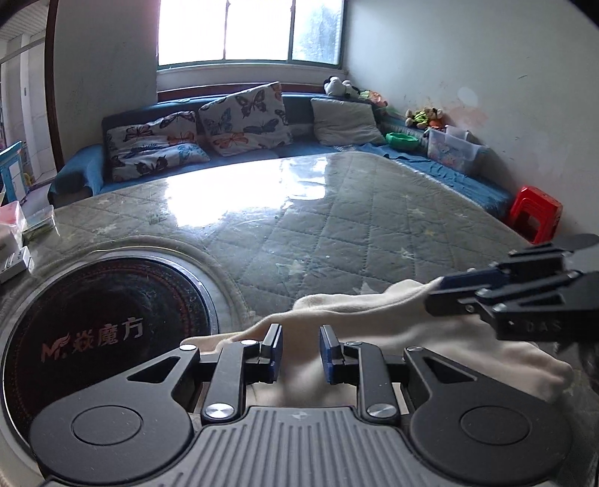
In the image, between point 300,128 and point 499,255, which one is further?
point 300,128

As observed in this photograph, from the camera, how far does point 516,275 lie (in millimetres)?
161

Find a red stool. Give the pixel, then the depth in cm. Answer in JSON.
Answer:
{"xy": [535, 214], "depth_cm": 120.4}

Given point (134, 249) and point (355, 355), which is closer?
point (355, 355)

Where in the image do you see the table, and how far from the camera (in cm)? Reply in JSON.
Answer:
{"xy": [337, 210], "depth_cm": 37.6}

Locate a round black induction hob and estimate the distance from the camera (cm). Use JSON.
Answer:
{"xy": [97, 330], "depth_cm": 19.1}

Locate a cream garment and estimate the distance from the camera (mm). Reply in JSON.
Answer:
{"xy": [378, 318], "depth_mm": 185}

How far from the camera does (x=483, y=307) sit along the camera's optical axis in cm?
13.7

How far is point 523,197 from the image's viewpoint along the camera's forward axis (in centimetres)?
124.7

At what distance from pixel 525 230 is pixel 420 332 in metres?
1.793

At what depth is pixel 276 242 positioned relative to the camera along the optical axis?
30.5cm

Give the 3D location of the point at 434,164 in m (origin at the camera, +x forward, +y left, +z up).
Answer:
(1.752, -0.960, 0.715)

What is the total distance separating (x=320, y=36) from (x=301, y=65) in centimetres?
51.1

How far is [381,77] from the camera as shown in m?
2.291

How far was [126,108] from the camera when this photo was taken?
55.82 inches

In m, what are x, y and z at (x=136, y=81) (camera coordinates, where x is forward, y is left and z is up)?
(1.349, 1.133, 1.256)

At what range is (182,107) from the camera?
60.59 inches

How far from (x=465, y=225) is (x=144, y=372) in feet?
1.468

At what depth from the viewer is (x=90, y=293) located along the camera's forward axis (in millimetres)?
223

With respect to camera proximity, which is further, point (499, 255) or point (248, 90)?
point (248, 90)

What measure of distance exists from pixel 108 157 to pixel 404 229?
5.728 ft
